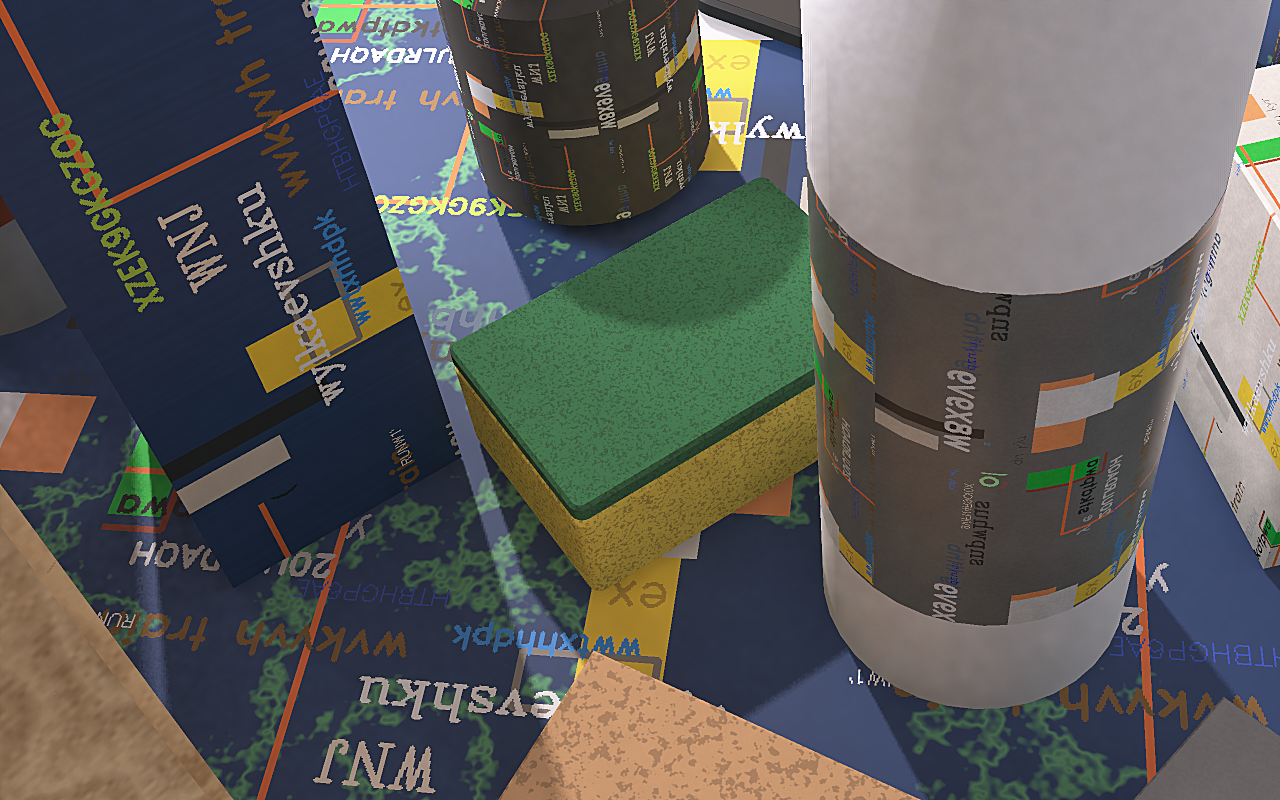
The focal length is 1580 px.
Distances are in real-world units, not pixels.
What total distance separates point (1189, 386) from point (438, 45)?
290 millimetres

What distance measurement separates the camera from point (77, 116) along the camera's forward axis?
0.31 metres

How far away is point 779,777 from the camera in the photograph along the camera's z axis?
1.119 ft

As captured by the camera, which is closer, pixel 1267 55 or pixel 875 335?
pixel 875 335

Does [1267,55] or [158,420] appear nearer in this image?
[158,420]

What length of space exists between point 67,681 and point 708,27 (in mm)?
393

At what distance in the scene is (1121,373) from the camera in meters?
0.29

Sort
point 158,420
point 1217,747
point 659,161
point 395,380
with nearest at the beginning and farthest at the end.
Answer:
point 1217,747, point 158,420, point 395,380, point 659,161

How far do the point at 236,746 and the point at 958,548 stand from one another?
7.52 inches

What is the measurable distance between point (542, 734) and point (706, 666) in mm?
60

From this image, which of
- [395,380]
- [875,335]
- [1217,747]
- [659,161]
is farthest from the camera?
[659,161]

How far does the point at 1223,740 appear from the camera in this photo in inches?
12.37

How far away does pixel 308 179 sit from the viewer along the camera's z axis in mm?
354

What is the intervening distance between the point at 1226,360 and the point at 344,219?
21.8 centimetres

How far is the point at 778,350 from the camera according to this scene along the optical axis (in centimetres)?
40.9

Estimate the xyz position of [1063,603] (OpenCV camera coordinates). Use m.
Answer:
(0.094, 0.045, 0.350)

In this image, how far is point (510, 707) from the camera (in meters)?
0.40

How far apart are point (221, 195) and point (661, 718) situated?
0.493ft

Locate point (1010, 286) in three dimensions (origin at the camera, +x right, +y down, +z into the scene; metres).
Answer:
(0.062, -0.019, 0.266)

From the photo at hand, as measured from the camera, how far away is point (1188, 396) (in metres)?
0.42

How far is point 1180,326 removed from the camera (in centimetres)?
29.3

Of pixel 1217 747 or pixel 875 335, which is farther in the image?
pixel 1217 747

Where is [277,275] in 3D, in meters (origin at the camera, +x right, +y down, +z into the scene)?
(-0.084, -0.029, 0.367)
